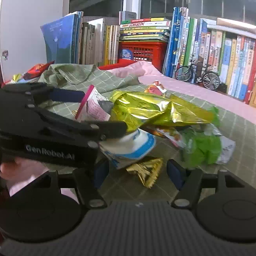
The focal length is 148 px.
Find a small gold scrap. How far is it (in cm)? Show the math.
Position in the image: (147, 171)
Edge pixels: (138, 178), (155, 158)
Size in pixels = sqrt((155 - 138)**2 + (178 - 158)**2) = 26 px
Actual size ~ 2.8 cm
Depth = focal length * actual size / size in pixels = 148 * 2.8 / 26 = 15.9 cm
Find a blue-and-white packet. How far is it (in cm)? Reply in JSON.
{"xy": [129, 150], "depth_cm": 15.4}
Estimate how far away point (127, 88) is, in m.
0.391
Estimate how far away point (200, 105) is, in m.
0.327
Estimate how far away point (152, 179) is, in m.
0.143
